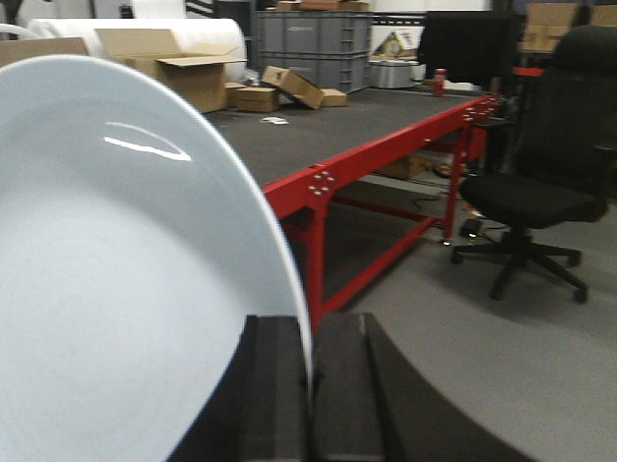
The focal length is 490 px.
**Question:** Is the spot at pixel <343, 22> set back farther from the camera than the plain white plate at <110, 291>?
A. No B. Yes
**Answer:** B.

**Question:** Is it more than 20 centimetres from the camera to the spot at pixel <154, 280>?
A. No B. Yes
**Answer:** A.

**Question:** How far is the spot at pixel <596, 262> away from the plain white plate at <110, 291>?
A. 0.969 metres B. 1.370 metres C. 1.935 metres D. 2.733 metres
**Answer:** D.

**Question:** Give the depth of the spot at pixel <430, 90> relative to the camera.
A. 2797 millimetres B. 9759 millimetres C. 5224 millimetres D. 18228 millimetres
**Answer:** A.

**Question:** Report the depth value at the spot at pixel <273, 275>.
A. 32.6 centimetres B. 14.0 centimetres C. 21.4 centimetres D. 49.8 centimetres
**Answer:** B.

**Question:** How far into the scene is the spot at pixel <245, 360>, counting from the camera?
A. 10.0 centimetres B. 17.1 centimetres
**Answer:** A.

